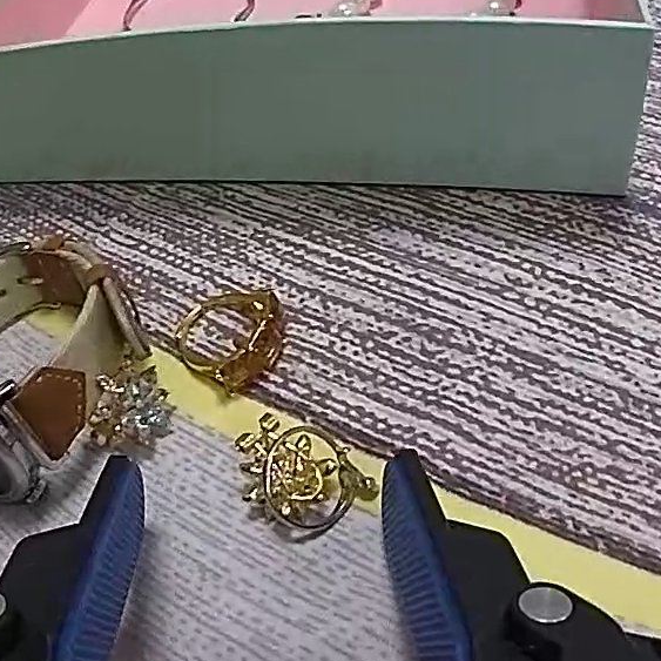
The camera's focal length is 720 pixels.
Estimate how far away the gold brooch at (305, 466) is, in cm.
14.3
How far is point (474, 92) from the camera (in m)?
0.149
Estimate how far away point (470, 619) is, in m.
0.076
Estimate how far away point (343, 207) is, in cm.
17.9
